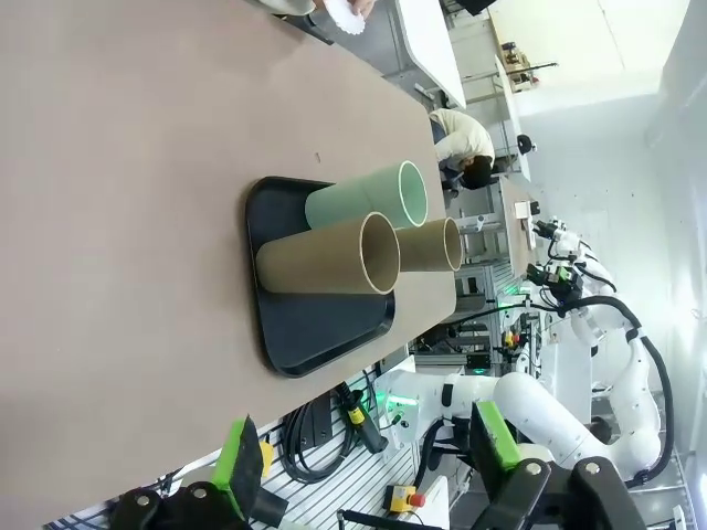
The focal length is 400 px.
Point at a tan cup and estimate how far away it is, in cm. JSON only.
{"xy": [349, 256], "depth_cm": 38.9}
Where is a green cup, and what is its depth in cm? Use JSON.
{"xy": [393, 192], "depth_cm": 48.0}
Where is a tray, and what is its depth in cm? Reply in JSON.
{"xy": [307, 330], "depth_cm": 55.0}
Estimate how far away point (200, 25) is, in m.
0.421
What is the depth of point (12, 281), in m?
0.240
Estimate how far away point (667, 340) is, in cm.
387.5
